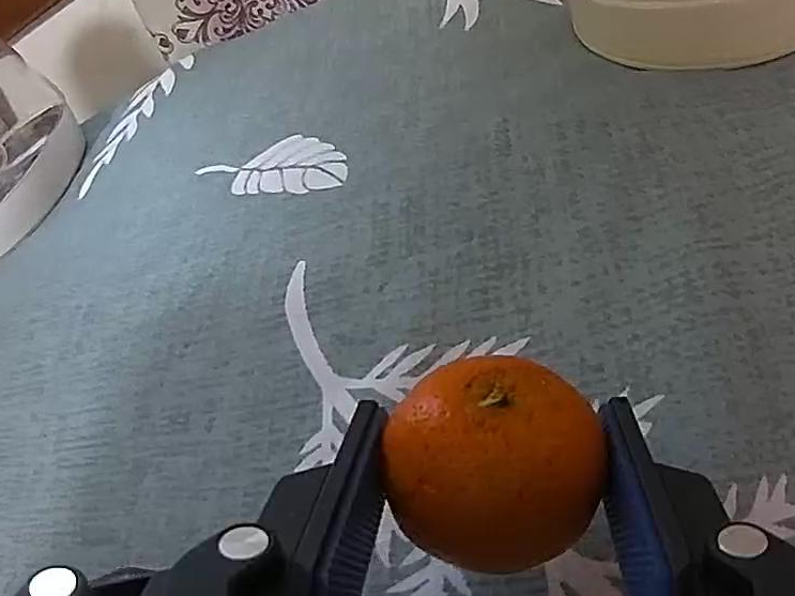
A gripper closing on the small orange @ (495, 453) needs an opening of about 3.7 cm.
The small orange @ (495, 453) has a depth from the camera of 9.8 cm.
